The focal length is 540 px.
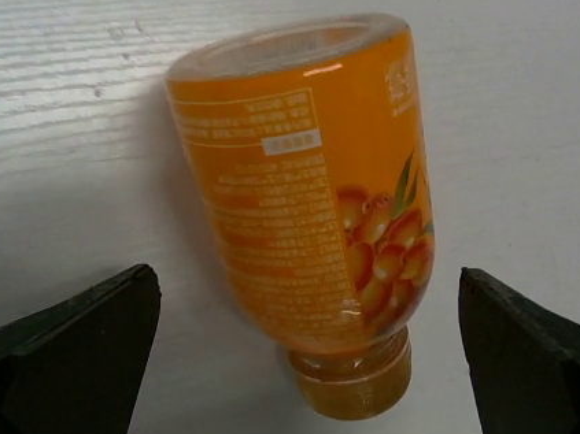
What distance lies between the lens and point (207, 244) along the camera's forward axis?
181mm

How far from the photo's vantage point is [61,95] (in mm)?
160

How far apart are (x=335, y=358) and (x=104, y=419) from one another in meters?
0.07

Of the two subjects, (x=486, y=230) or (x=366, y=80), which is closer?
(x=366, y=80)

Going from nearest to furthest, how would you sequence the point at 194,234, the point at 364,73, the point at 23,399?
1. the point at 23,399
2. the point at 364,73
3. the point at 194,234

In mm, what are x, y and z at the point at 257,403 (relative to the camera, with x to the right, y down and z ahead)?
(-12, 67, 193)

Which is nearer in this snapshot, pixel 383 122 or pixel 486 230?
pixel 383 122

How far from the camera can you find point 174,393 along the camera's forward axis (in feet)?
0.60

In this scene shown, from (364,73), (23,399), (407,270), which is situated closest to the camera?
(23,399)

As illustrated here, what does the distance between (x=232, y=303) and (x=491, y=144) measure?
0.415 feet

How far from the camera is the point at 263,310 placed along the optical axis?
14.3cm

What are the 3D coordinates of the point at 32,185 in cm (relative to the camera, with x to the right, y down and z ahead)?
(-7.4, -0.9, 16.0)

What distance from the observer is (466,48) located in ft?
0.70

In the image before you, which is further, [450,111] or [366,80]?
[450,111]

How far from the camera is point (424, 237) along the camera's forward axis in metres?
0.14

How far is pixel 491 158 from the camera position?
0.733ft

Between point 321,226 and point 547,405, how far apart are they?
60 millimetres

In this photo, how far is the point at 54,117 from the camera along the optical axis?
0.526 ft

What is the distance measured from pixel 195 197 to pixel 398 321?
77 mm

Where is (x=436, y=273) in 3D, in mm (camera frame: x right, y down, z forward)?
(61, 23, 218)

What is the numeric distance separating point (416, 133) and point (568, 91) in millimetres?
147

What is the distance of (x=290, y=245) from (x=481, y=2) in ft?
0.49

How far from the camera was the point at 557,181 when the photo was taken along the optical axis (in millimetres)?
239
